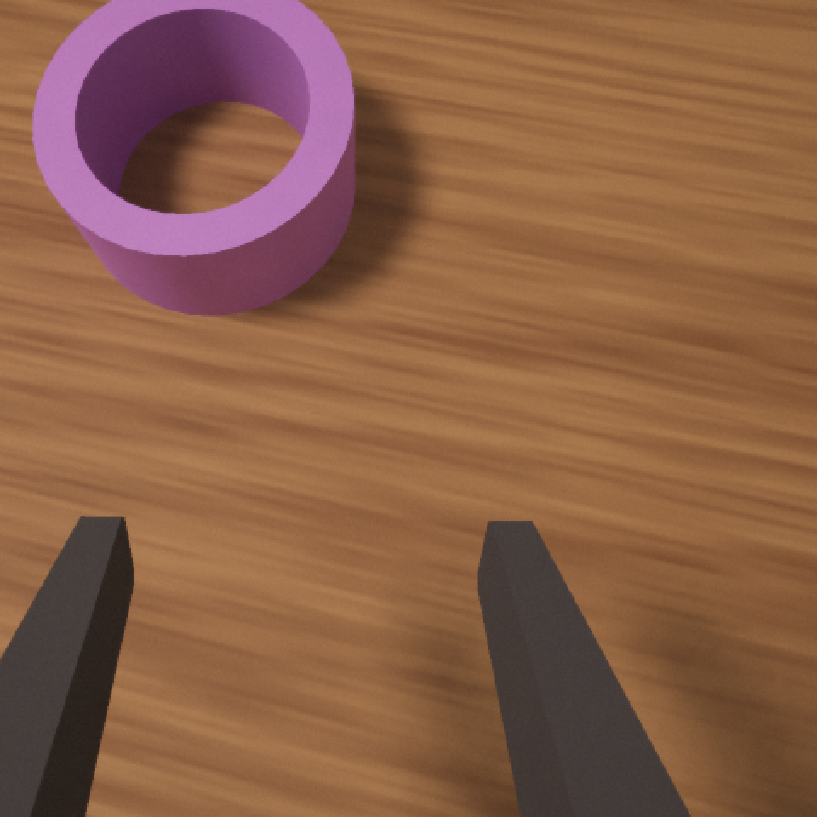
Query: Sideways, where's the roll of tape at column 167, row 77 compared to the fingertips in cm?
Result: Around 5.2cm to the left.
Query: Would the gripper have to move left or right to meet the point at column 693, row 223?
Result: Right, that's it.
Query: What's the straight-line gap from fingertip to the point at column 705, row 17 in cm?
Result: roughly 28.2cm
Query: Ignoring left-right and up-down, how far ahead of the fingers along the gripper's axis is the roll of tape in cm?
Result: About 20.4cm along the axis.
